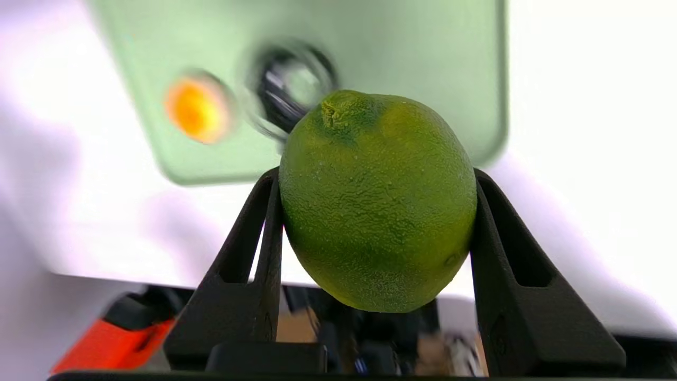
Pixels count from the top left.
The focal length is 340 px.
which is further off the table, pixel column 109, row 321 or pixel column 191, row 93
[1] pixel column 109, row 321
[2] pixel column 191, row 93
1
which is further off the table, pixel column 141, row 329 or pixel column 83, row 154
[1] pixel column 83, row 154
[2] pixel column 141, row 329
2
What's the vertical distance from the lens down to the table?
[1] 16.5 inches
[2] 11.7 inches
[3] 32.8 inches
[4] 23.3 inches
2
